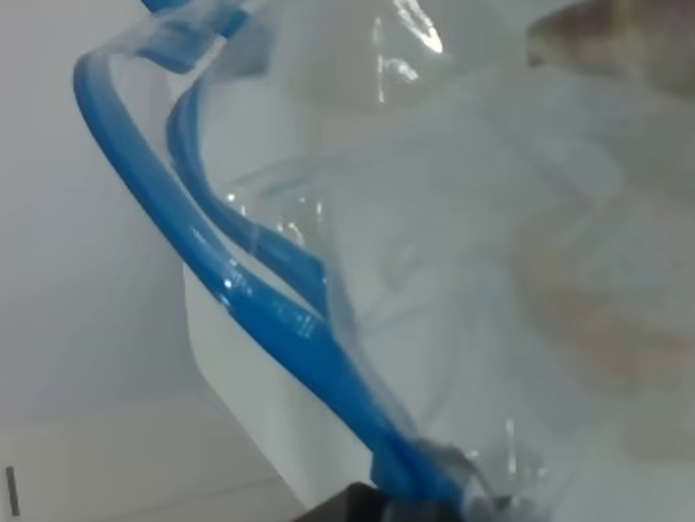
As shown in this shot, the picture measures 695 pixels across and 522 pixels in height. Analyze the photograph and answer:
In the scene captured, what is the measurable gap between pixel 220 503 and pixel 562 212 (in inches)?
49.09

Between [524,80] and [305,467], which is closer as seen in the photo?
[524,80]

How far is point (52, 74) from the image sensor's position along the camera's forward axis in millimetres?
832

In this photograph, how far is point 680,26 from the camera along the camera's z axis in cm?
32.6

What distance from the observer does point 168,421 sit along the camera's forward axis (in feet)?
4.800

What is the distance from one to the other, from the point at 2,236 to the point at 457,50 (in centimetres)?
55.7

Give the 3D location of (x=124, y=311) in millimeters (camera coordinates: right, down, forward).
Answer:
(-167, 38, 925)

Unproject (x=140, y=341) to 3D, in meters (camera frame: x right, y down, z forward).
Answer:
(-0.158, 0.062, 0.942)

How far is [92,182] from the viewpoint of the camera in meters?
0.872

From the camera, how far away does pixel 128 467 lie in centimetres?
147.0

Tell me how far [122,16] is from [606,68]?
542 millimetres

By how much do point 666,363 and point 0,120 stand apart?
61.0cm

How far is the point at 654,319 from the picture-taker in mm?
326

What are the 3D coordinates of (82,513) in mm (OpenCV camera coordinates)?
(-315, 301, 1474)

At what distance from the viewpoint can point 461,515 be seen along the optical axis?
11.1 cm

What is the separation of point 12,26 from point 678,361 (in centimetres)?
60.3

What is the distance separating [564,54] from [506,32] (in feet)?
0.075

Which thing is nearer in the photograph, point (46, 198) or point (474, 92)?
point (474, 92)

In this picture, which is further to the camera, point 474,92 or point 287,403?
point 287,403

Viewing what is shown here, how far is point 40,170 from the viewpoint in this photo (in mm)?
855

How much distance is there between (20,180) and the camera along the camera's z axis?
0.852 meters
